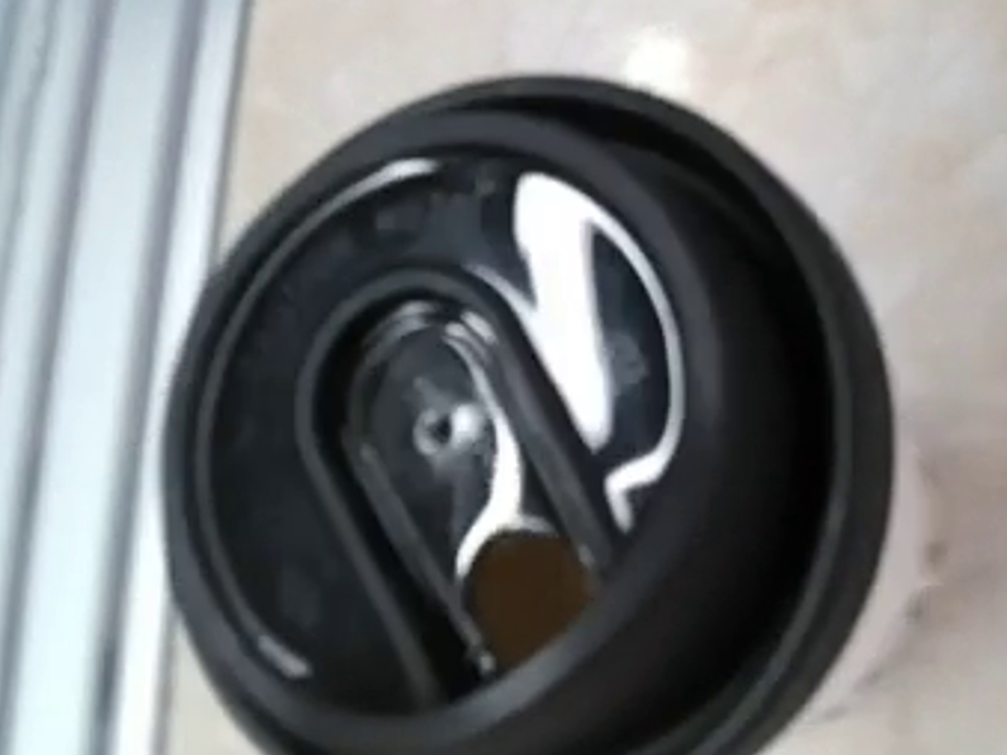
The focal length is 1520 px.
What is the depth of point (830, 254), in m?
0.156
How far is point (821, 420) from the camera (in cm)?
15.1
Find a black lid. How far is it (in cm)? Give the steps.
Position in the image: (503, 438)
Edge pixels: (222, 689), (777, 227)
Apparent size = √((777 - 222)² + (689 - 227)²) = 722 px
True size ≈ 7.9 cm
Depth = focal length · true size / apparent size = 1520 · 7.9 / 722 = 16.6 cm
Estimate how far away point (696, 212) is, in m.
0.155
